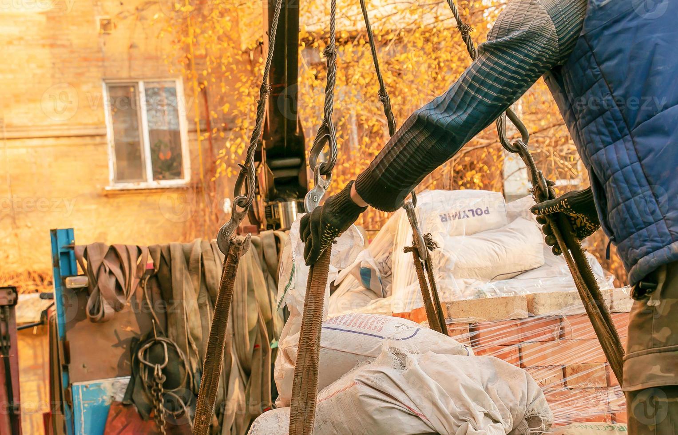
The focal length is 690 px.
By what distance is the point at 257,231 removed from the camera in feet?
19.1

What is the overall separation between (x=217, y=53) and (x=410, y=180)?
31.0ft

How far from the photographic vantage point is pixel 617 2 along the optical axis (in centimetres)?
163

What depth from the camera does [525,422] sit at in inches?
92.0

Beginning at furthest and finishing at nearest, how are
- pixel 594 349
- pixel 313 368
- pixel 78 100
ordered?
pixel 78 100, pixel 594 349, pixel 313 368

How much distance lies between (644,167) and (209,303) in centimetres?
349

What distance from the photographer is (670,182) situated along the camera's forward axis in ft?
5.08

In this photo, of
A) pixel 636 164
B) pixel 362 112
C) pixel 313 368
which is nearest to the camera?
pixel 636 164

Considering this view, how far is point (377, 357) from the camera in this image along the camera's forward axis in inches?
95.1

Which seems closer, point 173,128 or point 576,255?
point 576,255

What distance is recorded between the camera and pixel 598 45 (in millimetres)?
1643

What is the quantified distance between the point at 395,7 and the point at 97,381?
6195 millimetres

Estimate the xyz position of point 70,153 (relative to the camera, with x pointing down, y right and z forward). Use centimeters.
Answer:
(-99, -414, 1059)

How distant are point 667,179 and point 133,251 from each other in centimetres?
360

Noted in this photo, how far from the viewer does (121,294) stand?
439 centimetres

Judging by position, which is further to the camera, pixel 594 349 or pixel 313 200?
pixel 594 349

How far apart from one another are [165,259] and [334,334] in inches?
88.4

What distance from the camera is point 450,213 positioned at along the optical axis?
5.33m

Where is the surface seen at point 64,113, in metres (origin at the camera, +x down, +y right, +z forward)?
(-1.61, -4.23, 10.59)

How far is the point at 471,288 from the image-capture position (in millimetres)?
4559

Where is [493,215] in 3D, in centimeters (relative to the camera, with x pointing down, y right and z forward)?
(-1, 121, 539)

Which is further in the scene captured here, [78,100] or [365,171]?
[78,100]

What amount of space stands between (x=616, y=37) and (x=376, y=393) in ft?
4.02
